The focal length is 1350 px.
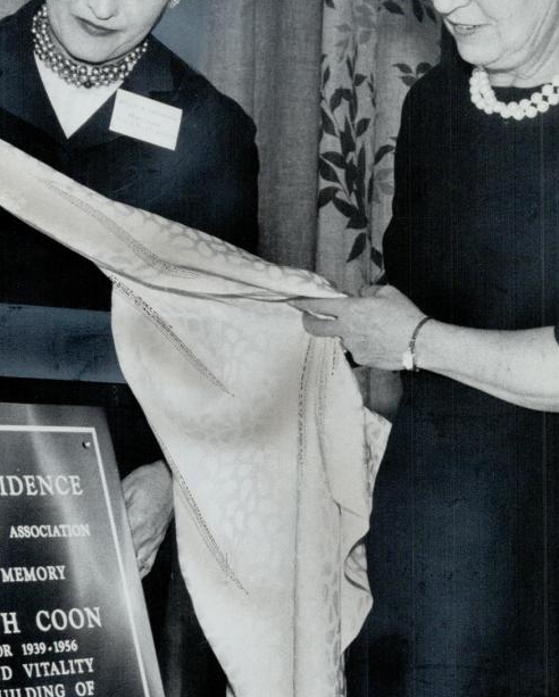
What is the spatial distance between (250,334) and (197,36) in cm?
43

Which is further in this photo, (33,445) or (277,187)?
(277,187)

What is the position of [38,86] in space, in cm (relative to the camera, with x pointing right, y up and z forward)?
(-30, 32, 166)

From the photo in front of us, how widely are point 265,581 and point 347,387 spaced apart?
0.26m

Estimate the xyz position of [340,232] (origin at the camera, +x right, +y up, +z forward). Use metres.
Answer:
(0.09, 0.17, 2.00)

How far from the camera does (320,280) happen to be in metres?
1.69

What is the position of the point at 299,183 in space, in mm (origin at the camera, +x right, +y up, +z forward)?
(29, 241, 1985)

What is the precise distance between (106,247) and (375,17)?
66 centimetres

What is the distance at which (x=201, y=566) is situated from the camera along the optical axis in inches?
63.9

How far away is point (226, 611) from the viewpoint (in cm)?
162

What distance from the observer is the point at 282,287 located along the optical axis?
167 cm

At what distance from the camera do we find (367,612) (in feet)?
5.71

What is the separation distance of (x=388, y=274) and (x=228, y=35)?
393 mm

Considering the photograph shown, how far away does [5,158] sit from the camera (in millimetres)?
1535

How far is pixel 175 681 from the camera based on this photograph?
1.76m

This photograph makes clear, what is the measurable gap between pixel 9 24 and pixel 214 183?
34cm

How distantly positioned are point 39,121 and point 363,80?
577 millimetres

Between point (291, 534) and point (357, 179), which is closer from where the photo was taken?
point (291, 534)

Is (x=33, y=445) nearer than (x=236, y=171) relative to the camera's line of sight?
Yes

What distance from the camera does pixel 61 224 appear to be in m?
1.56

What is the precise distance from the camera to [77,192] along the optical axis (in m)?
1.57
